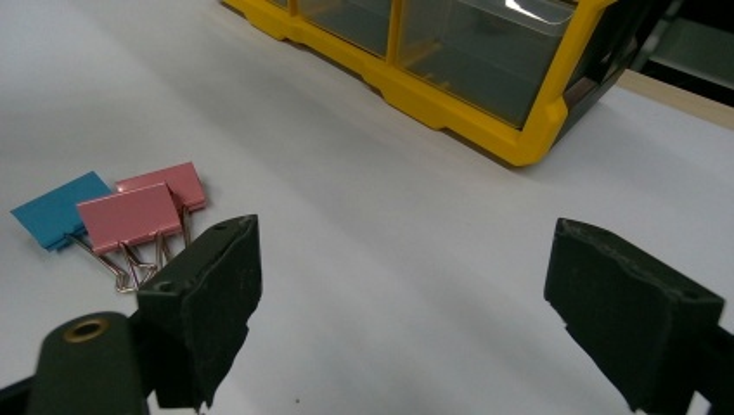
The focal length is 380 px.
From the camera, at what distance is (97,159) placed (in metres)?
0.249

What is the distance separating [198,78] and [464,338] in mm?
294

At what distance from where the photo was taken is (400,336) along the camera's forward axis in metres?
0.178

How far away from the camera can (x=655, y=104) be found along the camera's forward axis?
0.329 m

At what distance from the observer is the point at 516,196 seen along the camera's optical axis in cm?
24.2

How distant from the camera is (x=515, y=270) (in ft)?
0.670

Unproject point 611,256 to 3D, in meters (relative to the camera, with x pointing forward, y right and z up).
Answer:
(0.077, 0.050, -0.010)

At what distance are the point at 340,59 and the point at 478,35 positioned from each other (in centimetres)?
13.0

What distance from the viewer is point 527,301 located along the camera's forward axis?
0.630 ft

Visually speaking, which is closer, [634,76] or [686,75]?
[634,76]

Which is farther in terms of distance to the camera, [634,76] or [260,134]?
[634,76]

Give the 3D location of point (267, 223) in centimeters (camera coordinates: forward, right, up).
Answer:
(22.0, -5.8, -1.0)

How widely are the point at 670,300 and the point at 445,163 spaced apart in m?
0.203

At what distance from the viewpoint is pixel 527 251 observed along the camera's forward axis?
0.699ft

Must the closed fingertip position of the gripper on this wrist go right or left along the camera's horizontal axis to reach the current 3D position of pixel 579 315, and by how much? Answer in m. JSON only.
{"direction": "right", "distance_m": 0.040}

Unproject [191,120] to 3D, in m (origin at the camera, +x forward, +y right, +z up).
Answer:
(0.282, -0.132, 0.066)

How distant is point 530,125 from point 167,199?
8.46 inches

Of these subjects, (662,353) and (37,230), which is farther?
(37,230)

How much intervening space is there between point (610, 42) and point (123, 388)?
307 mm

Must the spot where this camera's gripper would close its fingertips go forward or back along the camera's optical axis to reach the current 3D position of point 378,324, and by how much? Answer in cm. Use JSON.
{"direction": "forward", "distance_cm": 7.0}

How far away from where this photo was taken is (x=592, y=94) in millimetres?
259

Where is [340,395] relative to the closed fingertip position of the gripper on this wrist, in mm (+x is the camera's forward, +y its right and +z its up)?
(48, -20, -74)

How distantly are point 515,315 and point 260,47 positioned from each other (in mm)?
322

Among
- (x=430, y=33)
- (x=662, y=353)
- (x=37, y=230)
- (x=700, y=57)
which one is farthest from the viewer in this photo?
(x=700, y=57)

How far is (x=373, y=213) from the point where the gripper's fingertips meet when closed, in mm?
116

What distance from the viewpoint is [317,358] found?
170mm

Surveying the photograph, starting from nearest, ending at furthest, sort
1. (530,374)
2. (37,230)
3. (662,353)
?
(662,353) < (530,374) < (37,230)
